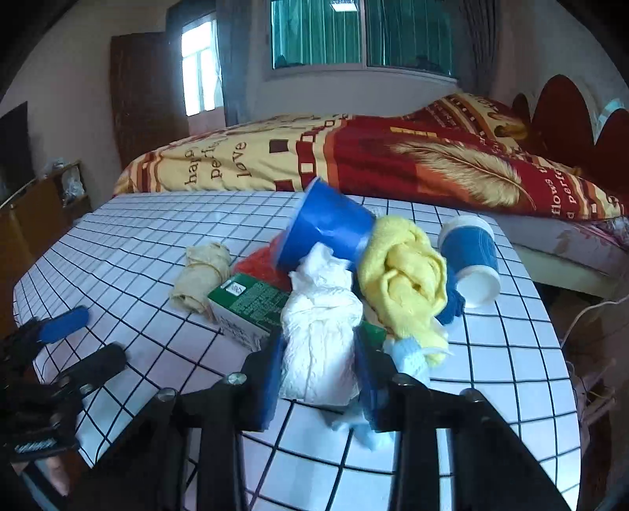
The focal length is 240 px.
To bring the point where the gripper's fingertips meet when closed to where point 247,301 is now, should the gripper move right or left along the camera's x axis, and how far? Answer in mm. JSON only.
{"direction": "left", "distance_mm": 51}

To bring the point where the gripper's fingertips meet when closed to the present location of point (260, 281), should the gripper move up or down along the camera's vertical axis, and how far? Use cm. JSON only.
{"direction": "up", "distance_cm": 2.9}

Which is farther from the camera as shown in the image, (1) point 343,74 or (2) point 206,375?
(1) point 343,74

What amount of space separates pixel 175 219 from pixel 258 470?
1.517ft

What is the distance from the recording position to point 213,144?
541 millimetres

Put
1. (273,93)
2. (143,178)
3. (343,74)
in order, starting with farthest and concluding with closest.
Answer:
(273,93), (343,74), (143,178)

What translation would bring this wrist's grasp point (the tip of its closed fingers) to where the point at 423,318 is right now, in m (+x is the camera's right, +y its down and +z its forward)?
(0.066, -0.007, 0.010)

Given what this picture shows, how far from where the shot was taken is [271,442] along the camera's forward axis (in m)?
0.133

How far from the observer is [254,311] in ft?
0.526

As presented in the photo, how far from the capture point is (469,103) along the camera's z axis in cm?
92.3

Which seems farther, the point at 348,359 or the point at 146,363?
the point at 146,363

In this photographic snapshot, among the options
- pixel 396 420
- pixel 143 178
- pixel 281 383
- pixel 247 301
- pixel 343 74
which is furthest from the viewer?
pixel 343 74

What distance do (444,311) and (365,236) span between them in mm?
92

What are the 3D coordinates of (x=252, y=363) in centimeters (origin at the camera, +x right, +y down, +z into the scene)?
(-2.6, 3.7, 9.0)

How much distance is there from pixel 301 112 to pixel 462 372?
80.39 inches

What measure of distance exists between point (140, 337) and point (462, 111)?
1.586 m

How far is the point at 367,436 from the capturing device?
128 mm

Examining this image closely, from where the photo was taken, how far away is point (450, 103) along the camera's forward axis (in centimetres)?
106.0

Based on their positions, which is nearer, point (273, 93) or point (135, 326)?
point (135, 326)

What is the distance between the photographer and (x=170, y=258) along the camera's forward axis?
0.316m

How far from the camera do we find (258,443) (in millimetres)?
131

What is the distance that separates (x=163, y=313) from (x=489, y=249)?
1.172ft

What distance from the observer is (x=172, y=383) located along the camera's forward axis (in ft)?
0.543

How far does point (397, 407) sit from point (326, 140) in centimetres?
53.0

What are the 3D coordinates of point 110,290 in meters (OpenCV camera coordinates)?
(-0.306, 0.028, 0.260)

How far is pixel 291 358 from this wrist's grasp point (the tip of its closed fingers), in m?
0.028

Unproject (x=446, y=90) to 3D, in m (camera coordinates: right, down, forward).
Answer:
(0.978, -1.360, 1.232)
